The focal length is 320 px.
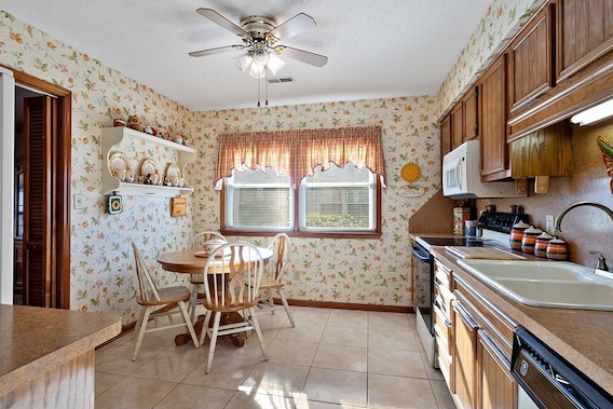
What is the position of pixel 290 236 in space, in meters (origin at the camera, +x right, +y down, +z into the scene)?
(-0.20, 0.39, 3.87)

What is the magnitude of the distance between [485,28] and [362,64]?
3.17 feet

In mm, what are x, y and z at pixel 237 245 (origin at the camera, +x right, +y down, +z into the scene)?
(-522, 311, 2406)

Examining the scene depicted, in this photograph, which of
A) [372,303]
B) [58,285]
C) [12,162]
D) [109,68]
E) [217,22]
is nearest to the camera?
[12,162]

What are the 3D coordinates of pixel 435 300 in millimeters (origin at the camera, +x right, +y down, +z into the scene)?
(943, 707, 2382)

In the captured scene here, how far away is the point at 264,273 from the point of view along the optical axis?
3.57 m

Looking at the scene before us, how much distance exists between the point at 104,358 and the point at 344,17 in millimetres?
3068

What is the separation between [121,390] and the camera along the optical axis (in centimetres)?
205

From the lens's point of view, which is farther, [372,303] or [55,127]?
[372,303]

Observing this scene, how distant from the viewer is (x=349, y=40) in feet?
7.86

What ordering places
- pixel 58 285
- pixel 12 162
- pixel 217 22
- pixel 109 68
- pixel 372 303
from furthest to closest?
1. pixel 372 303
2. pixel 109 68
3. pixel 58 285
4. pixel 217 22
5. pixel 12 162

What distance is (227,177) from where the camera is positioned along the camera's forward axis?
3.97 meters

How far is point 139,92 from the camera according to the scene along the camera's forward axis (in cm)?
324

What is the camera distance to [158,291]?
2696 millimetres

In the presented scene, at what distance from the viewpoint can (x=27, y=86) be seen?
7.20ft

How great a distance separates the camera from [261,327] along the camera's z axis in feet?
10.4

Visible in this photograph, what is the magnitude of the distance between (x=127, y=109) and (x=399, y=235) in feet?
10.3

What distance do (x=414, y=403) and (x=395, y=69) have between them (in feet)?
8.55

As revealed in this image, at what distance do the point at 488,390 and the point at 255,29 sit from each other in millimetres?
2342

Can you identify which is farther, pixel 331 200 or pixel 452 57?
pixel 331 200

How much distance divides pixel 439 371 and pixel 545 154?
5.33ft

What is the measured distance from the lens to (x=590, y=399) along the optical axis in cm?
69

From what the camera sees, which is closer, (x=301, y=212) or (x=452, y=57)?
(x=452, y=57)
